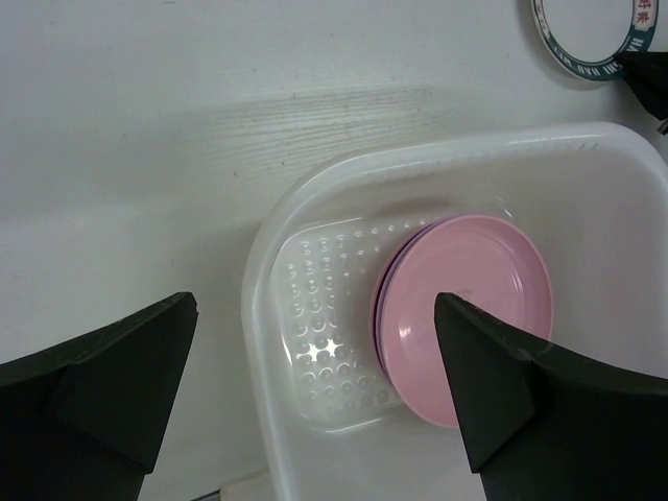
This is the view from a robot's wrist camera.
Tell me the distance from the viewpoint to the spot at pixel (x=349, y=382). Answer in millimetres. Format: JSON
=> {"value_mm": 396}
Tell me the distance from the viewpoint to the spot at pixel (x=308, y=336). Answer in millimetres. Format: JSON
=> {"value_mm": 381}
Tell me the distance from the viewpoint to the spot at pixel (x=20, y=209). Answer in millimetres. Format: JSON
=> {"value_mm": 307}
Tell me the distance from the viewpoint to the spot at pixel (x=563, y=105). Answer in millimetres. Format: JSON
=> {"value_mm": 455}
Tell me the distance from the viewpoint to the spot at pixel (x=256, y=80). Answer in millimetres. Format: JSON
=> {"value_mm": 353}
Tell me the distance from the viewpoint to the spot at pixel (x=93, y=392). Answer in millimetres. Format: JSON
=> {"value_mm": 84}
